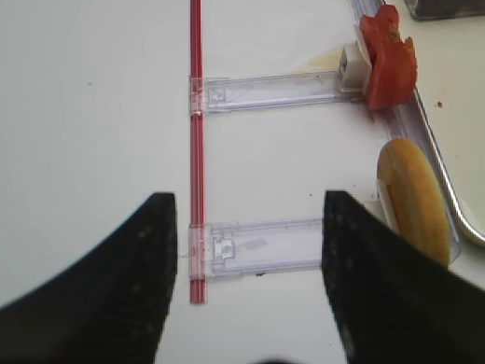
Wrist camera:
Q: In a per-half count of items, which half's total, left or right, does the tomato slice at [392, 81] not add to?
A: left
Q: Cutting the print down the middle and keeping only the left piece, would you still have most of the tomato slice at [392, 81]?
A: no
Q: Is the tray at [479, 75] closer to the image's left edge than to its right edge?
A: no
Q: Scrolling through this picture from its upper end, which of the tomato slice at [392, 81] or the bun at [405, 172] do you come across first?
A: the tomato slice
